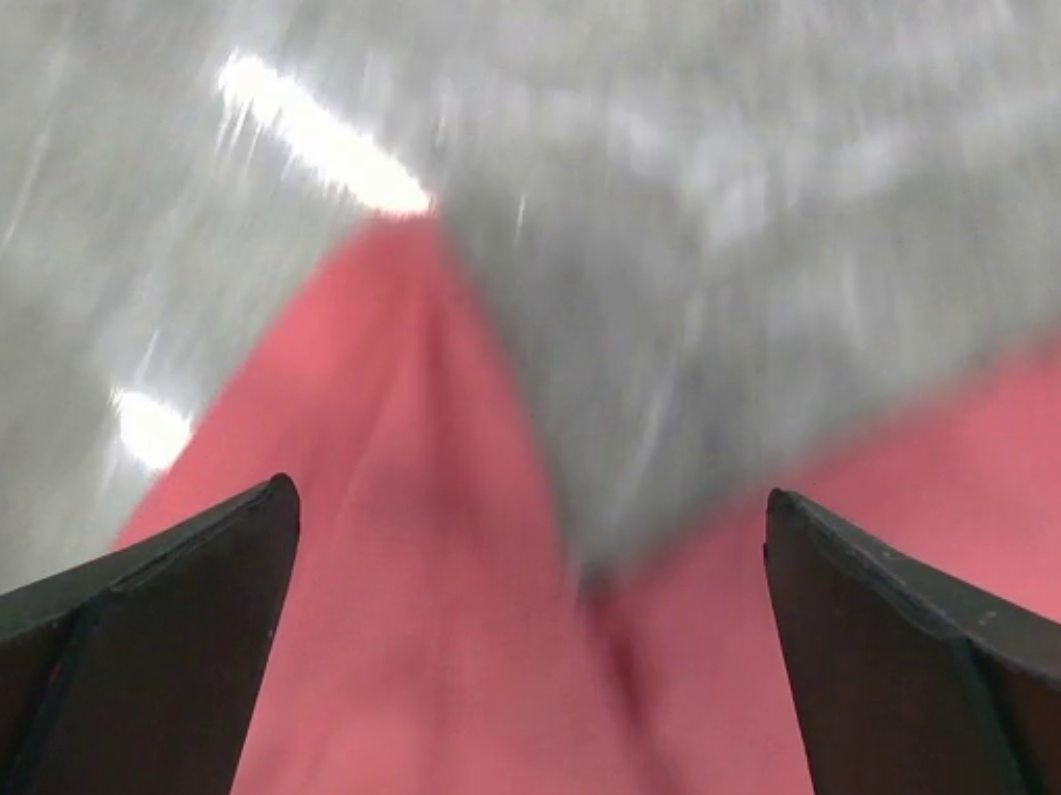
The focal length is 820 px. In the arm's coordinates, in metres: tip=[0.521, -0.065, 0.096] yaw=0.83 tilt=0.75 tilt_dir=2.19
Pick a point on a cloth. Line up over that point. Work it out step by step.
Cloth: at (477, 733)
Going straight down, the gripper lands at: (489, 427)
Offset right in the picture ~ -0.004 m
Offset up in the picture ~ -0.093 m
Picture right, in the arm's axes = (cos(yaw), sin(yaw)) = (cos(0.83), sin(0.83)) = (0.675, 0.738)
Picture up, in the arm's axes = (-sin(yaw), cos(yaw)) = (-0.738, 0.675)
Move = offset right * picture right + offset up * picture up = -0.004 * (0.675, 0.738) + (-0.093) * (-0.738, 0.675) = (0.066, -0.066) m
New position = tip + move = (0.521, -0.065) + (0.066, -0.066) = (0.587, -0.131) m
Distance to move = sqrt(0.066**2 + (-0.066)**2) = 0.093 m
Already lined up (within 0.02 m)? 0.093 >= 0.02, so no
